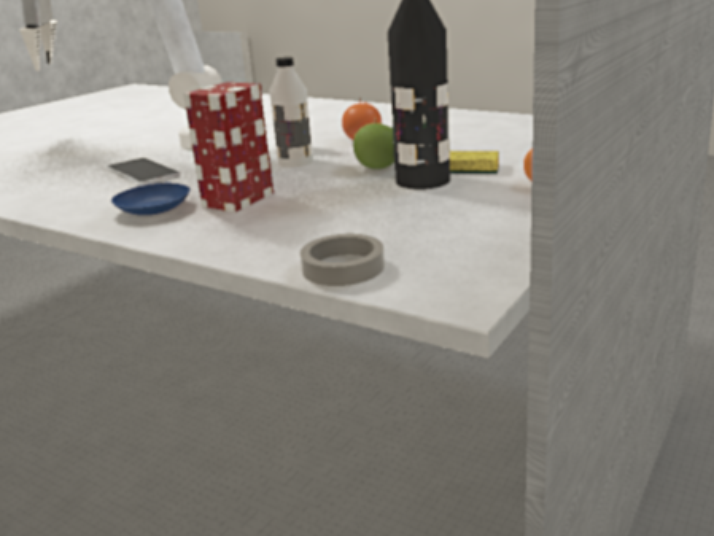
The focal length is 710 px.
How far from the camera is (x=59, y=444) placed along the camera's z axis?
159.2cm

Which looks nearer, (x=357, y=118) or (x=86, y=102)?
(x=357, y=118)

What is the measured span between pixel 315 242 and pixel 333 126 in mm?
699

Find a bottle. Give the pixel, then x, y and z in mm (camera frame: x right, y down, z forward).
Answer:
(290, 116), at (-113, -256, 1208)

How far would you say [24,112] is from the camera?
185.8cm

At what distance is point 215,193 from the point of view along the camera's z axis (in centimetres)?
105.7

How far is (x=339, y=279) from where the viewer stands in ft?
2.624

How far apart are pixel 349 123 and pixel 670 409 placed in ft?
2.859

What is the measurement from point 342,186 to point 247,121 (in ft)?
0.600

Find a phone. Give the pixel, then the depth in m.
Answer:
[143,170], 1.257 m

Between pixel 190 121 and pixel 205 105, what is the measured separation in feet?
0.140

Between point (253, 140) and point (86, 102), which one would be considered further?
point (86, 102)

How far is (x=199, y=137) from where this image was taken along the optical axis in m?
1.030

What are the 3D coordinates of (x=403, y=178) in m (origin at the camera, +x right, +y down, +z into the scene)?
(0.071, -0.138, 1.095)

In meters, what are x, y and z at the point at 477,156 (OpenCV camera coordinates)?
(0.196, -0.181, 1.143)

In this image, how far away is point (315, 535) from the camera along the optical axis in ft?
4.221

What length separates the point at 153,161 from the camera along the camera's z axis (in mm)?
1310

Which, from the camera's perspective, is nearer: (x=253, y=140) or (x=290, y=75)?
(x=253, y=140)

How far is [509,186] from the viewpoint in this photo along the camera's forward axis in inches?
42.18
